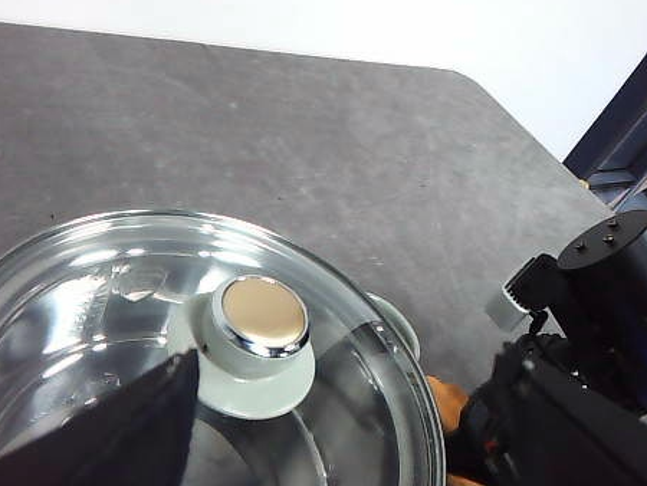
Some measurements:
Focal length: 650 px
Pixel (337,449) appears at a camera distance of 0.393 meters.
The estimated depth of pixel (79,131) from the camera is 0.608 meters.
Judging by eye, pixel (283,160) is 0.713 meters from the camera.
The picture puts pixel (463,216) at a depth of 0.785 meters.
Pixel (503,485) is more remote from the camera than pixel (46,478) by 0.295 meters.
